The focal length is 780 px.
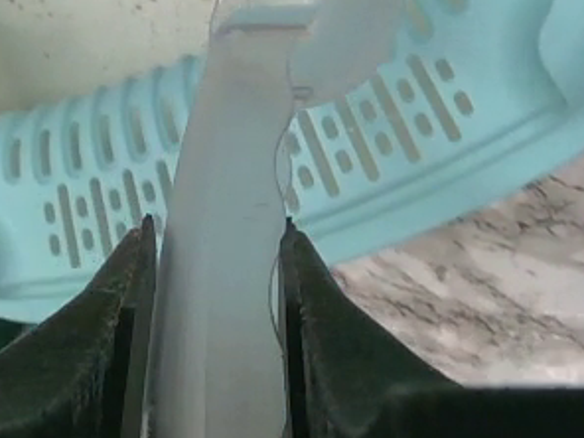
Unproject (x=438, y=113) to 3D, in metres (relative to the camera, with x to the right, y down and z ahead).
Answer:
(0.047, -0.034, 0.249)

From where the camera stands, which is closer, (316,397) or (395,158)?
(316,397)

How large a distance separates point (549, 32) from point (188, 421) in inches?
6.35

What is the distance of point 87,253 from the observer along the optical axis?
287 millimetres

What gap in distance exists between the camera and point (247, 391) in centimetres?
12.8

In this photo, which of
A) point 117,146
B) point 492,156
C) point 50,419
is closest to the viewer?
point 50,419

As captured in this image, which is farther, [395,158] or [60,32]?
[60,32]

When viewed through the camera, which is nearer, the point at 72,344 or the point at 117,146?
the point at 72,344

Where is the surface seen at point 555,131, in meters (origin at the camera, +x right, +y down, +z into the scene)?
(0.083, -0.028, 0.248)

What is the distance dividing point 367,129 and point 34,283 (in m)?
0.14

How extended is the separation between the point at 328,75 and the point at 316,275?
7.3cm

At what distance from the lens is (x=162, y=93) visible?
0.28 metres

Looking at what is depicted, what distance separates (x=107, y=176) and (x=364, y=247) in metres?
0.10

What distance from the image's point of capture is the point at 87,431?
78 mm

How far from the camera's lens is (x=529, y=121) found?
0.799 ft

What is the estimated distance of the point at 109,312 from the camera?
10.2cm

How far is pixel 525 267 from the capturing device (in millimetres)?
361

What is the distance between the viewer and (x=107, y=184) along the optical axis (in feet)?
0.93

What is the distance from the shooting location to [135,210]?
11.04 inches

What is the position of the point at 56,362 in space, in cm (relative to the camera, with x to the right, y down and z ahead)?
(-2.6, 1.6, 8.6)

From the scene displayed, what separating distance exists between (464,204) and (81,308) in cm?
18.5

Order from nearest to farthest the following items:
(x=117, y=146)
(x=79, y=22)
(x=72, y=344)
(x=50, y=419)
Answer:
(x=50, y=419) → (x=72, y=344) → (x=117, y=146) → (x=79, y=22)
